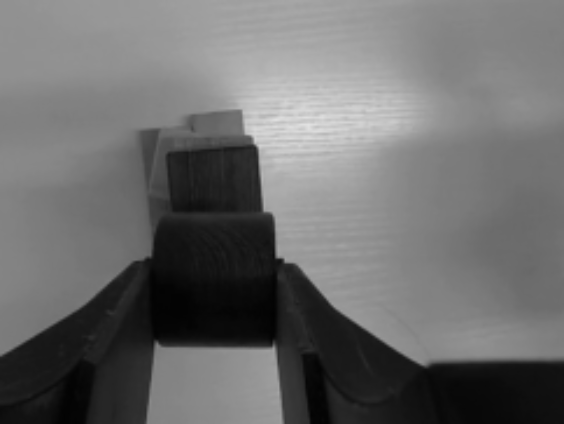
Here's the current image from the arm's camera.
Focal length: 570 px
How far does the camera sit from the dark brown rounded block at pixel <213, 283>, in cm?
13.9 cm
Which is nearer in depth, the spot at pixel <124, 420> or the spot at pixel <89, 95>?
the spot at pixel <124, 420>
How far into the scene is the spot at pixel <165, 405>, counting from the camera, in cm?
29.8 cm
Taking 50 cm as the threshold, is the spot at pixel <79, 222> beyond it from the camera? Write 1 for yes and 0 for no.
0
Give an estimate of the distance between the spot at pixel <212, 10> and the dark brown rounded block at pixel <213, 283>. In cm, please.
17.7 cm
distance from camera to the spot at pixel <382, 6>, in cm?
28.4 cm
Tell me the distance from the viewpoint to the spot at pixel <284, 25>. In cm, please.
27.9 cm
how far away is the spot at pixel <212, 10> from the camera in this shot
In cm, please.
27.3 cm
